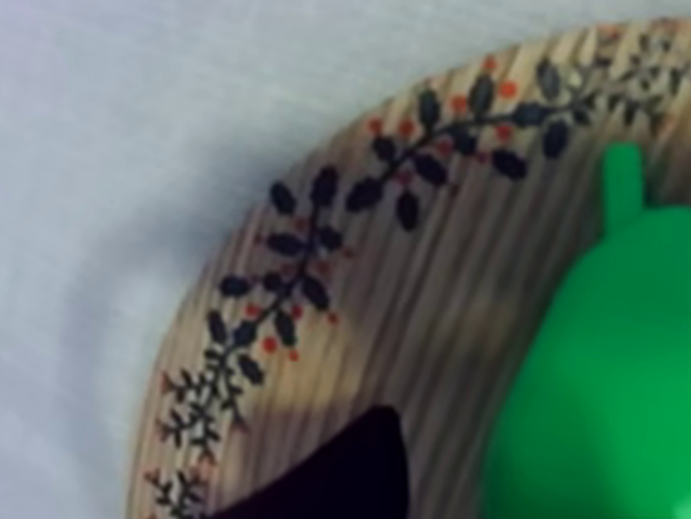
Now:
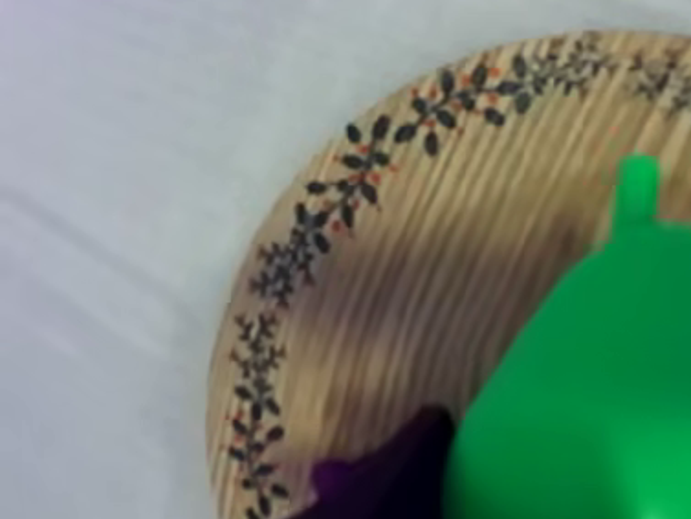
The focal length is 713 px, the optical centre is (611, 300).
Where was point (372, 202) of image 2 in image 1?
[321, 307]
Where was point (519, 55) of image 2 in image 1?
[547, 61]
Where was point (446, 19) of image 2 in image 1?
out of view
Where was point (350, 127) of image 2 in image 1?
[278, 188]
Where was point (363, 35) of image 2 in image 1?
[295, 31]
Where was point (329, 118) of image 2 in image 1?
[249, 165]
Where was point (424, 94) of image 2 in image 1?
[391, 129]
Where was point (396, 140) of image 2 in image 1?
[351, 207]
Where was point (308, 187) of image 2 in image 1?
[222, 287]
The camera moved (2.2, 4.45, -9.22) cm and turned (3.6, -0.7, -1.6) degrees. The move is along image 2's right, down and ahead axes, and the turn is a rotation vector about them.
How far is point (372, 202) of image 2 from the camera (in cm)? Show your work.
In image 1: (321, 307)
Lens distortion: too large to triangulate
Depth by eye ~ 24.4 cm
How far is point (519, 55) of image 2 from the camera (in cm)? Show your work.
In image 1: (547, 61)
Lens distortion: too large to triangulate
Depth by eye ~ 24.1 cm
